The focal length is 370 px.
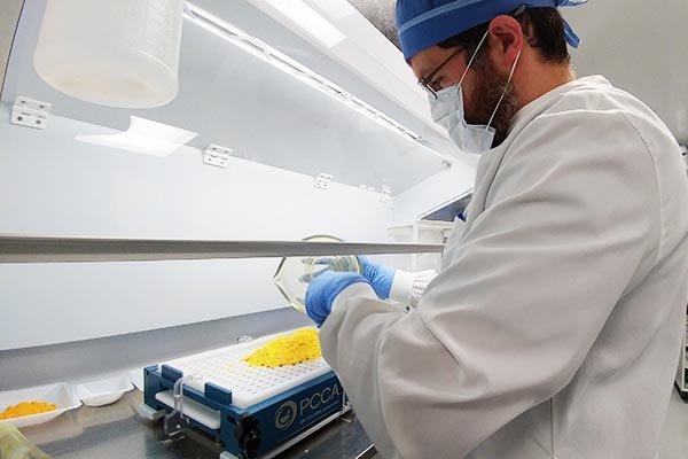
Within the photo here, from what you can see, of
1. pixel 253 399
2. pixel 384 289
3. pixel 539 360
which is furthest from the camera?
pixel 384 289

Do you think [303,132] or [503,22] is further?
[303,132]

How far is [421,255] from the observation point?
96.0 inches

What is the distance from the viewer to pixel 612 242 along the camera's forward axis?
49cm

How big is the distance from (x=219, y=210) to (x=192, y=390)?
63 centimetres

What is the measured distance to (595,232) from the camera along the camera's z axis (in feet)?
1.63

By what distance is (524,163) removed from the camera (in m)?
0.57

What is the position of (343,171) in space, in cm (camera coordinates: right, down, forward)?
(0, -29, 187)

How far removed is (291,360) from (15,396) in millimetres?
755

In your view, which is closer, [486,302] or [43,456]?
[486,302]

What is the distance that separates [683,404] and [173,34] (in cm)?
521

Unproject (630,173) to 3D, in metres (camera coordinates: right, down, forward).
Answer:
(0.40, -0.08, 0.52)

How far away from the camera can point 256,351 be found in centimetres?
119

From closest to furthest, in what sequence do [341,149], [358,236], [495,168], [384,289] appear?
[495,168] → [384,289] → [341,149] → [358,236]

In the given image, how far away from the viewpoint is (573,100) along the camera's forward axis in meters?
0.60

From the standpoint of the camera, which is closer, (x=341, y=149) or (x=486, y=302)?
(x=486, y=302)

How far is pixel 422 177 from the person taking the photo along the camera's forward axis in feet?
8.13

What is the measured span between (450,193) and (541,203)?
2.09m

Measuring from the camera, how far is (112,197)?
41.3 inches

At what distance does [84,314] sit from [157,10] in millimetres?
869

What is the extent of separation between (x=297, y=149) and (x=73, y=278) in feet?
2.85

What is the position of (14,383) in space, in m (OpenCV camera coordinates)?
(-0.92, 0.43, 1.04)

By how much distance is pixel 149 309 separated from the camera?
123 cm
